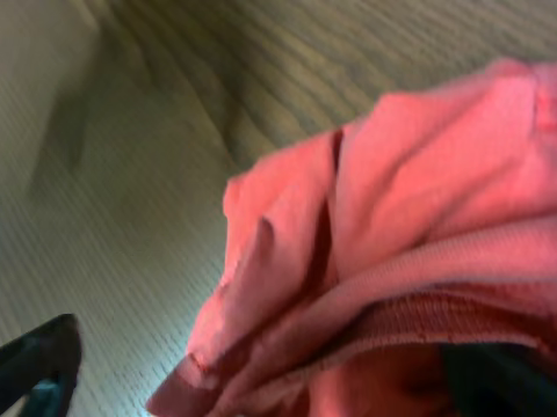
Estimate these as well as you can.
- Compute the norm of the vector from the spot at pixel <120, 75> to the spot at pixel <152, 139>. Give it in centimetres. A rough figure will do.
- About 5 centimetres
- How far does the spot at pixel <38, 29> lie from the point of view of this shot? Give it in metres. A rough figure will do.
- About 0.26 metres
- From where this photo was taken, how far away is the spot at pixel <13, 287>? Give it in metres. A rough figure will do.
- About 0.22 metres
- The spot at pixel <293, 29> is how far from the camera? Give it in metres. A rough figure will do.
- About 0.20 metres
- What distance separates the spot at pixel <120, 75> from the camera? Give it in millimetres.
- About 227 millimetres
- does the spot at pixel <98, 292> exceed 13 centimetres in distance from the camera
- Yes
